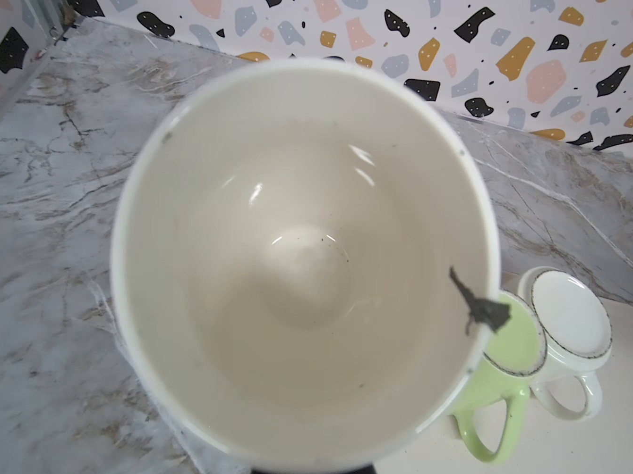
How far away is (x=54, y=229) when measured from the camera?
286 millimetres

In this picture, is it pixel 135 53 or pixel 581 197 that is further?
pixel 581 197

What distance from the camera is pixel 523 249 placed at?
1.260 feet

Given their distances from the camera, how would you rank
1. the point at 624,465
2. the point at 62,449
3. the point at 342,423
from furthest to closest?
the point at 624,465 → the point at 62,449 → the point at 342,423

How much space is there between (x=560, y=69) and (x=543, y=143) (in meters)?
0.095

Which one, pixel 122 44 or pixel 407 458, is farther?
pixel 122 44

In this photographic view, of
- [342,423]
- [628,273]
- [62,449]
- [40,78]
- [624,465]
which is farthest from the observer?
[628,273]

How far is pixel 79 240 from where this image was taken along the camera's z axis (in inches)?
11.24

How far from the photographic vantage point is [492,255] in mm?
63

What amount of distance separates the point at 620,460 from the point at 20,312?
527mm

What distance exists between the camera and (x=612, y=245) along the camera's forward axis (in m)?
0.417

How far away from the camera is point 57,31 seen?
44.1cm

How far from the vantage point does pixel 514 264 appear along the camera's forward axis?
0.369m

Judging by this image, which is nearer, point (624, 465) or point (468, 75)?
point (624, 465)

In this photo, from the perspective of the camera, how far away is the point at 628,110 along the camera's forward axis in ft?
1.644

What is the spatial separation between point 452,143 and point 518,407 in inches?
8.01

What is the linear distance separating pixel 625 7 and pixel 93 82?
0.644m

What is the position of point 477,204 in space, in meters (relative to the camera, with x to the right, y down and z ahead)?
(0.033, -0.006, 0.065)

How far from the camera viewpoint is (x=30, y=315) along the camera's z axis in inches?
9.77

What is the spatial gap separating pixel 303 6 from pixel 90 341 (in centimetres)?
43.3

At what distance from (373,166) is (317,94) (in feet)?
0.075

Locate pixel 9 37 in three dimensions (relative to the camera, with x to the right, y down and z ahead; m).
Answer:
(-0.373, -0.227, 0.405)

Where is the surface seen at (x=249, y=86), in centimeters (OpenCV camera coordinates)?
(-1.5, -3.0, 7.1)
